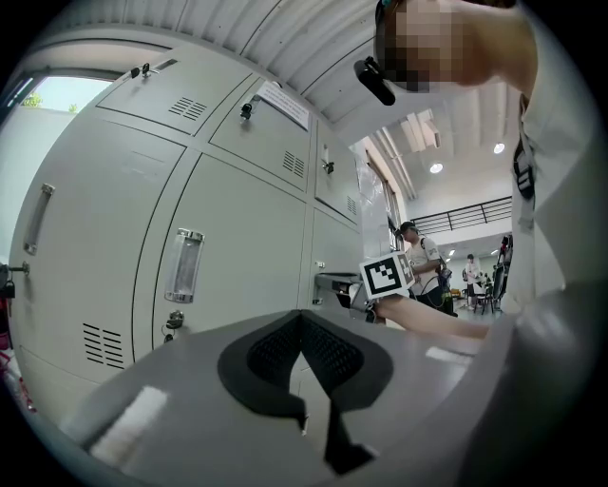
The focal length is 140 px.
* **dist the surface at 316,332 to the surface at 397,143:** 5.9 metres.
* **more distant: the surface at 338,206 or the surface at 316,332:** The surface at 338,206.
* **depth of the surface at 410,192:** 5.4 metres.
* **measured depth of the surface at 396,144:** 3.8 metres.
* **the surface at 338,206 ↔ the surface at 396,144 distance:** 5.5 metres.
* **the surface at 386,186 observed depth:** 5.0 metres.
* **the surface at 397,143 distance to camera:** 3.7 metres.
* **distance camera to the surface at 207,204:** 0.2 metres.
